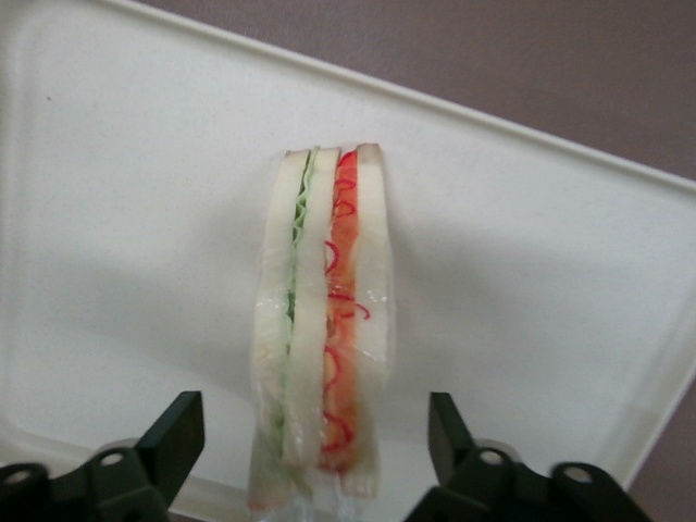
Estimate depth: the sandwich at 323,337. 154 millimeters.
Estimate depth: the tray at 132,239. 221 millimeters.
Estimate depth: pixel 361,213. 179 millimeters.
Estimate depth: pixel 583,300. 222 millimeters.
Estimate depth: pixel 513,25. 190 millimeters.
